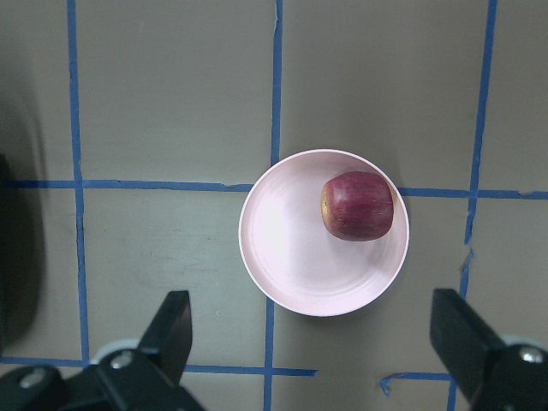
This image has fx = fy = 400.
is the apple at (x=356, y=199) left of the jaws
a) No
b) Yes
a) No
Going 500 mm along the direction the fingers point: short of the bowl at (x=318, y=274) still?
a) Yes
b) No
b) No
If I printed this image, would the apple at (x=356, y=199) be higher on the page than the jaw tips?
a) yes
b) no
a) yes
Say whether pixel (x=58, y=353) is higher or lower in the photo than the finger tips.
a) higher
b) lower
b) lower
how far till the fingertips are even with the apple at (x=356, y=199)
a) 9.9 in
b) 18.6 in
a) 9.9 in
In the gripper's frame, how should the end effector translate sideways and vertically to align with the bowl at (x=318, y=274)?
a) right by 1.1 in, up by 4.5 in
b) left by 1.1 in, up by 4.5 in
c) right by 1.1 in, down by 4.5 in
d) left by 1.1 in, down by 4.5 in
c) right by 1.1 in, down by 4.5 in
